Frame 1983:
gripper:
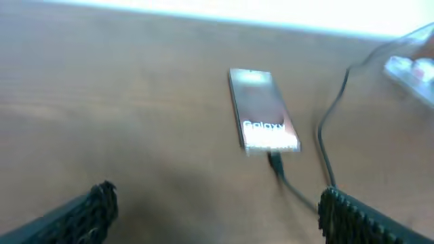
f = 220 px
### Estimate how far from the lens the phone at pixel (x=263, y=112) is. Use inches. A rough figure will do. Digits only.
12

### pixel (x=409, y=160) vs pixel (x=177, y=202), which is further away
pixel (x=409, y=160)

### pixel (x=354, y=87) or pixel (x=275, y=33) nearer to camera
pixel (x=354, y=87)

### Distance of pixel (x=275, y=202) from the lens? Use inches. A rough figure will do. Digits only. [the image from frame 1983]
9

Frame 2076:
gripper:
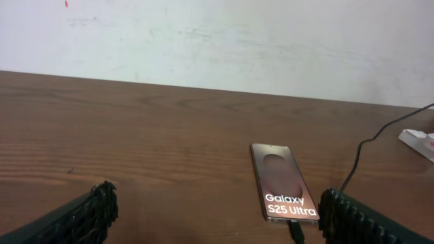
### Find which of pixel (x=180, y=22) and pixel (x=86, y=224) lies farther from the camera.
pixel (x=180, y=22)

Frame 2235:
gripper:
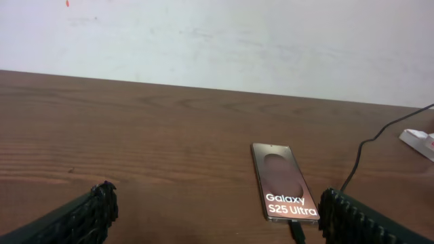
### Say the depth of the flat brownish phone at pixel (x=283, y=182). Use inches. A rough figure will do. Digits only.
13

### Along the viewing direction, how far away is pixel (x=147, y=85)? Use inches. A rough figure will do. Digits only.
23

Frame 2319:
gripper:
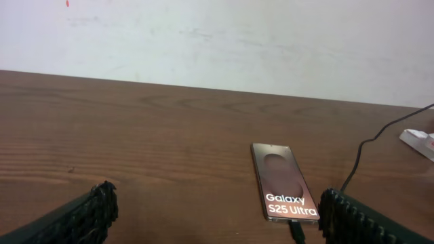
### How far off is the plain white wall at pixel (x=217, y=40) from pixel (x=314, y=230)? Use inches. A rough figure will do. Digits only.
18

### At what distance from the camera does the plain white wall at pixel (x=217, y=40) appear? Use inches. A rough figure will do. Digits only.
22

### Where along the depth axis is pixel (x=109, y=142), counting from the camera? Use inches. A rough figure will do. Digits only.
14

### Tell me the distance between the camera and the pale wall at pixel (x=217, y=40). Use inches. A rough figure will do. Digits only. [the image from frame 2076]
22

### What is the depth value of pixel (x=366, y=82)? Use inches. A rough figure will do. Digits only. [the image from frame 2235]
28

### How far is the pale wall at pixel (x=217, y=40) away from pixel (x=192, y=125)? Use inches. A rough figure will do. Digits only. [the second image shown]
9

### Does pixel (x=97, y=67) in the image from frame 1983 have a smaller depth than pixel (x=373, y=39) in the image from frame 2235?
yes

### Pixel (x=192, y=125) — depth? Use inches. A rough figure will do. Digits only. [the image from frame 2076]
18

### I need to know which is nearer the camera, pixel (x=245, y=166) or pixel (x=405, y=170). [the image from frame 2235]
pixel (x=245, y=166)

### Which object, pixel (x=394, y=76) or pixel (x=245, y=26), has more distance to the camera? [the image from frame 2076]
pixel (x=394, y=76)

